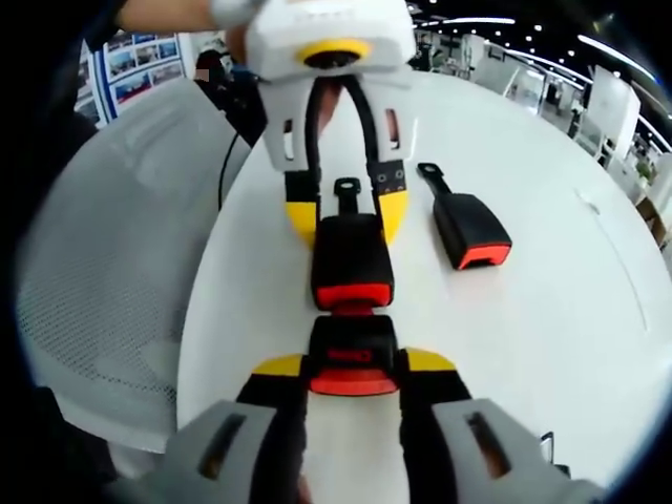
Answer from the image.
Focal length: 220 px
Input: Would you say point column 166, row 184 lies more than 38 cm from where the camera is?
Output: no
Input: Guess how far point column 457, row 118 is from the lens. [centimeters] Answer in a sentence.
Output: The camera is separated from point column 457, row 118 by 38.3 cm.
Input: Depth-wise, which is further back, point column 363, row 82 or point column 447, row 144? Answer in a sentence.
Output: Between point column 363, row 82 and point column 447, row 144, the more distant from the lens is point column 447, row 144.
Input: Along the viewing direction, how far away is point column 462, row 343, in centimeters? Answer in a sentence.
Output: Seen from the camera, point column 462, row 343 lies at a depth of 12.4 cm.
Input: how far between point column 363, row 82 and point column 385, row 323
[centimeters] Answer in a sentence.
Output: As the crow flies, point column 363, row 82 to point column 385, row 323 is 13.7 cm.
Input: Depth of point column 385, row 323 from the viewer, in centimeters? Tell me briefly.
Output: The scene depth at point column 385, row 323 is 11.9 cm.
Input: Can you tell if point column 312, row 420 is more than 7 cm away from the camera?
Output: yes
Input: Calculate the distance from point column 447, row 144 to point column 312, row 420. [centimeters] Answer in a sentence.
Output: The straight-line distance between point column 447, row 144 and point column 312, row 420 is 37.6 cm.
